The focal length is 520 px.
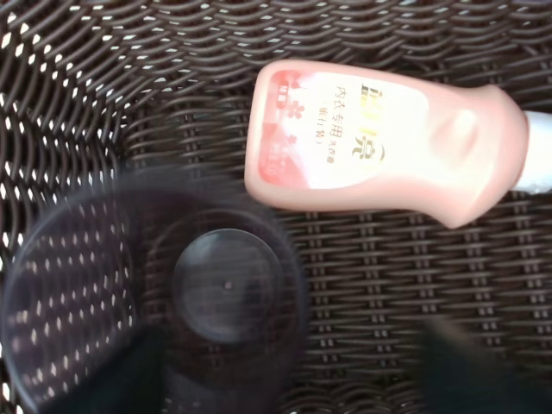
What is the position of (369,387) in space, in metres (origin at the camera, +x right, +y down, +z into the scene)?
(0.033, 0.066, 0.196)

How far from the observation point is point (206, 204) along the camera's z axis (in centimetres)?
21.2

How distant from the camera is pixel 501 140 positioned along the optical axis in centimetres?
17.0

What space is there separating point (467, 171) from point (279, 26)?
8.2 centimetres

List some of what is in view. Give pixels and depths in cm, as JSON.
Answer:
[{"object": "translucent mauve cup", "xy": [155, 293], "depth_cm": 21.3}, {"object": "pink lotion bottle", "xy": [380, 152], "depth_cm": 17.1}, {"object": "basket floor", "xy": [387, 276], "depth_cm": 20.1}]

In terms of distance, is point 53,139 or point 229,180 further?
point 229,180

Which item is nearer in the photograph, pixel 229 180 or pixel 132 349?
pixel 132 349

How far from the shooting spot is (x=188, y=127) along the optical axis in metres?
0.21

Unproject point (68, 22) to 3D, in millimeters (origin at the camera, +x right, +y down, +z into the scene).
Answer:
(-71, -63, 178)

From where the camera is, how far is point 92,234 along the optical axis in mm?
201

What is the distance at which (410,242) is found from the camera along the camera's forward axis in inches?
7.90

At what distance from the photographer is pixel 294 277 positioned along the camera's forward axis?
0.21 m

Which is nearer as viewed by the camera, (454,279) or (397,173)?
(397,173)

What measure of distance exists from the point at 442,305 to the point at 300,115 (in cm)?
9.0

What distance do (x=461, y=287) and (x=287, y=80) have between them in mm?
100

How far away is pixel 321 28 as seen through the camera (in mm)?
189

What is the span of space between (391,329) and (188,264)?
0.275 ft

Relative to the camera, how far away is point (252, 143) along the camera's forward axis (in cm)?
17.7
